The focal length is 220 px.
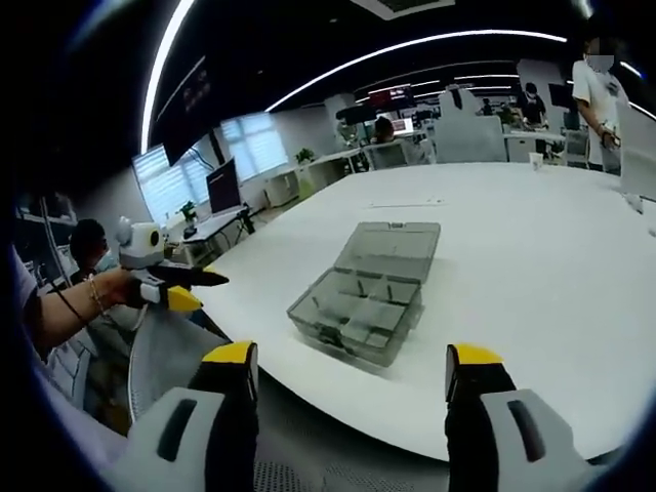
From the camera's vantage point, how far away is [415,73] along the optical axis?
3.950 metres

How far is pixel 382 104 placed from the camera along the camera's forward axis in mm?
2423

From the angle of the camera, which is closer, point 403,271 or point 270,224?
point 403,271

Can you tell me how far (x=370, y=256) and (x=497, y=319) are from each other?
9.02 inches

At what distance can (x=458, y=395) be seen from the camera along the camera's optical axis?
0.062 metres

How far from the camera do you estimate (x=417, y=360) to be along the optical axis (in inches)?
8.74

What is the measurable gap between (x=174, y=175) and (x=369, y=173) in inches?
163.92

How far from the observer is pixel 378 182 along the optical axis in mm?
1013

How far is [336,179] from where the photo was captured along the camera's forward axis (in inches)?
176.90

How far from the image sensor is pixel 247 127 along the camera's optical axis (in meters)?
4.241

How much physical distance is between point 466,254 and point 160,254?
0.533 m

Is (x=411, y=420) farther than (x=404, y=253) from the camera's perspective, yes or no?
No

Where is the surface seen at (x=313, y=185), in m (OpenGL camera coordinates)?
(-0.601, 1.258, -4.022)

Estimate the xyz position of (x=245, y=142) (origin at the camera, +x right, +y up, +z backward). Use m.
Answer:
(-2.344, 2.543, -4.292)

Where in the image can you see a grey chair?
[169,349]

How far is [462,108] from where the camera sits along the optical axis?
165.0cm

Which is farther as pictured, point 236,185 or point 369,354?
point 236,185

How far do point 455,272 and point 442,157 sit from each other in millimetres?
1122
